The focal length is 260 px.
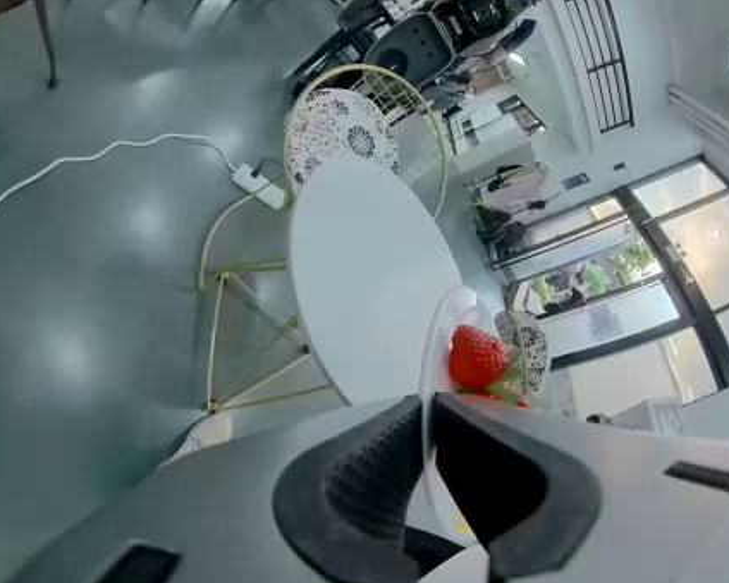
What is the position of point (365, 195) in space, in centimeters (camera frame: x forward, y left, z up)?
(40.1, 0.2, 15.2)

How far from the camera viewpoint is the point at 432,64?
96.8cm

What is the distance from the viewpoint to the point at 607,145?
9.850 ft

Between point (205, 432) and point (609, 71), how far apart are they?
6091mm

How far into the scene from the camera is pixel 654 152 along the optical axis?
2.429 meters

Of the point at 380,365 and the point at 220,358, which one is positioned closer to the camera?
the point at 380,365

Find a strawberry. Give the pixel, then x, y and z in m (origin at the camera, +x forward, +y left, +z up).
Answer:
(477, 360), at (0.119, -0.054, -0.035)

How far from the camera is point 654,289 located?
218.1 centimetres

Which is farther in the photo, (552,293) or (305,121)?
(552,293)

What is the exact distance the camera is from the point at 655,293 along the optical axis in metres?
2.149

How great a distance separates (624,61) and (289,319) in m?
5.866

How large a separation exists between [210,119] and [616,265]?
476.7 cm

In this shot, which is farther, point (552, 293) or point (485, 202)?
point (485, 202)

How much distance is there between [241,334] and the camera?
85.2 centimetres

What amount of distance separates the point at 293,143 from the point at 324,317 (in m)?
0.454

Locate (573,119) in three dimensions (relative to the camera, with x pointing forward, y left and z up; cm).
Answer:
(300.7, -347.9, 300.5)

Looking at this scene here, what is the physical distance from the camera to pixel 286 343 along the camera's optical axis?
96.6 centimetres

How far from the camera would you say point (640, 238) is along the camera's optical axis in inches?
98.19
